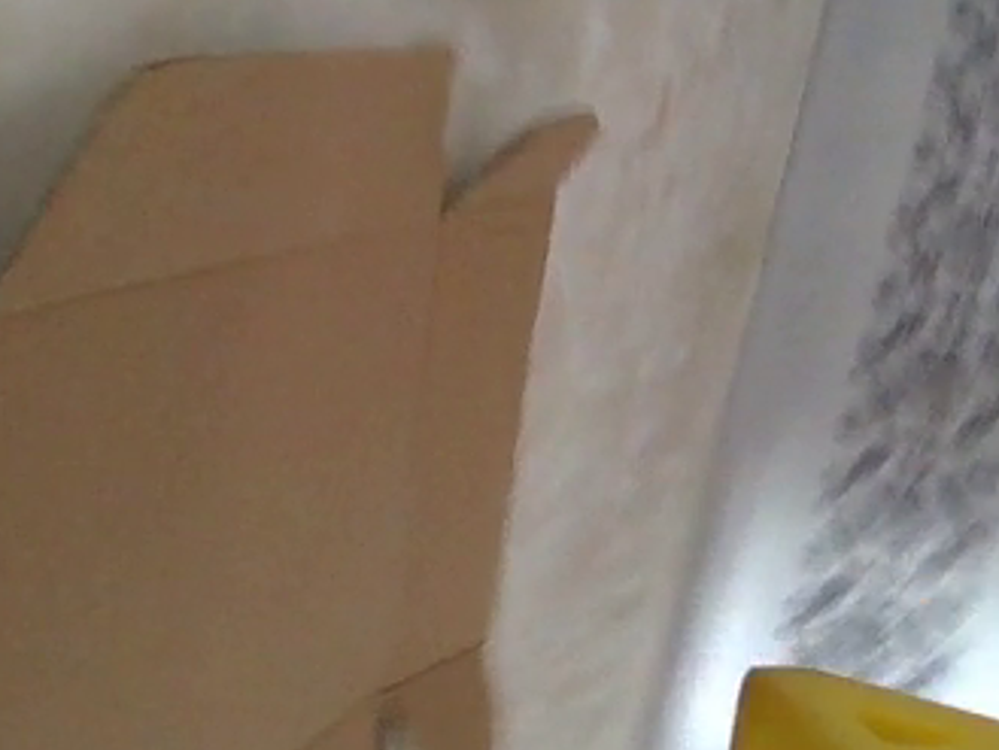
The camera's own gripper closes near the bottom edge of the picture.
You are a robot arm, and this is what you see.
What is the separation between the fingertips and the paper box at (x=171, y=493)?
A. 11 cm
B. 15 cm
B

